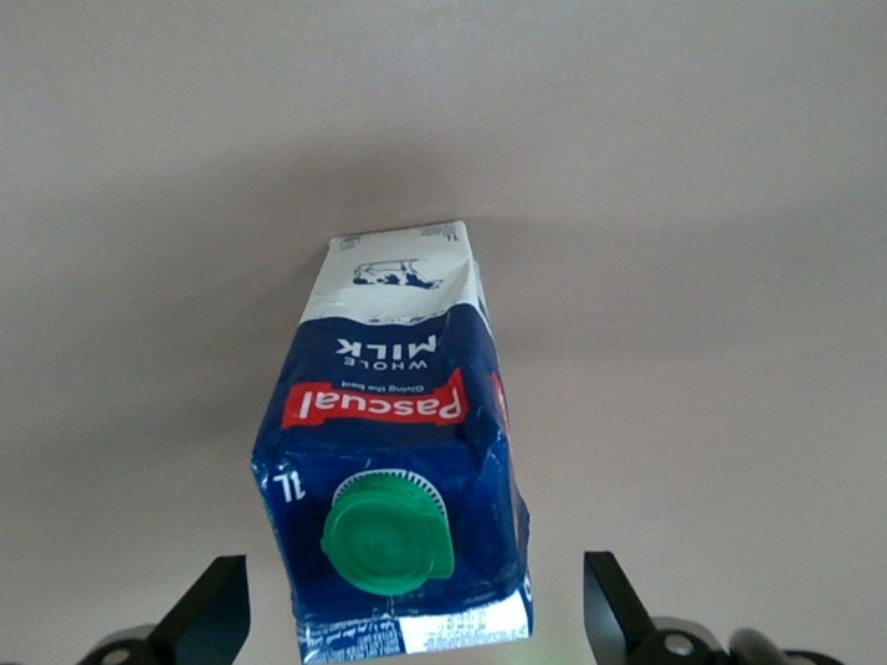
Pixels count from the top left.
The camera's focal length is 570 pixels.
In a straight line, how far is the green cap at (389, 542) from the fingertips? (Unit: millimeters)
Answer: It's 22 mm.
